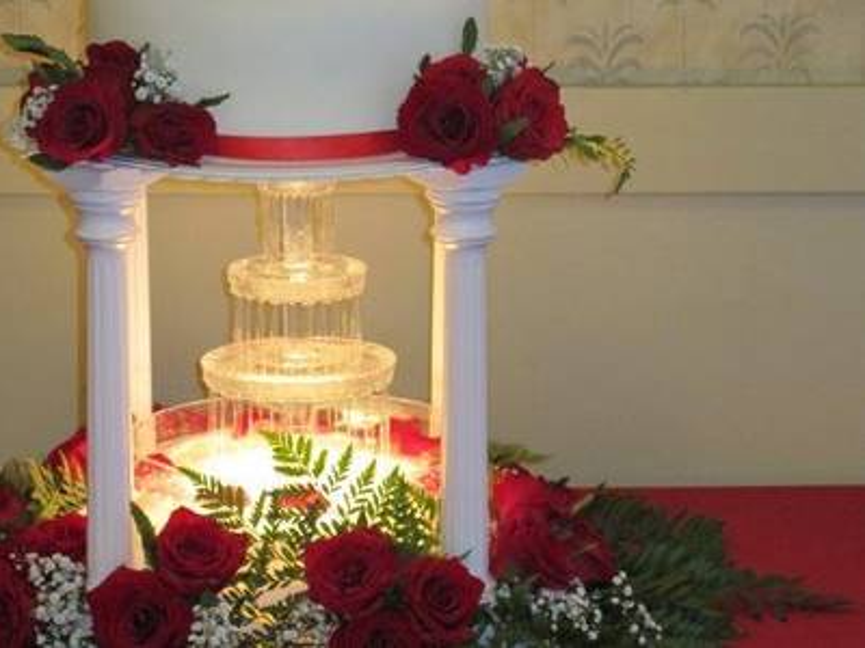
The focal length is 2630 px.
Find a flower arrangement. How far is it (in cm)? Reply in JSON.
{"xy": [496, 113], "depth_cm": 193.9}
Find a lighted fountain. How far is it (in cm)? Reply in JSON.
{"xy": [290, 368], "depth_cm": 214.3}
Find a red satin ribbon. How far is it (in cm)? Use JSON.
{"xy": [310, 147], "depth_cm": 192.5}
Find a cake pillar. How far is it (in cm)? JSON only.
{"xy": [109, 348], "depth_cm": 196.9}
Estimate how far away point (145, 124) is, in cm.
190.1
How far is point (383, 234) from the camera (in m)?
2.522
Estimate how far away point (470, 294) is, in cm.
196.8
